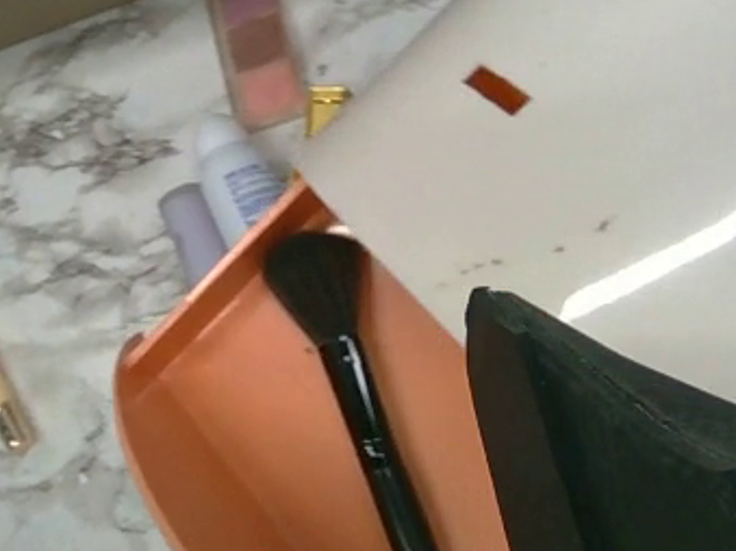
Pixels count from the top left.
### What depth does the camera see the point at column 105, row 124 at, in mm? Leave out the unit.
537

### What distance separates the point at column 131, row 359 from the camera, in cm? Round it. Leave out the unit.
30

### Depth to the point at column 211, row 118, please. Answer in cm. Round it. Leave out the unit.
49

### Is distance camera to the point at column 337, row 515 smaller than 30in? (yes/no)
yes

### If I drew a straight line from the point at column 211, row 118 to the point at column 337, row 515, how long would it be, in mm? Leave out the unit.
267

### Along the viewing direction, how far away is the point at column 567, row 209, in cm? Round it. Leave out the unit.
22

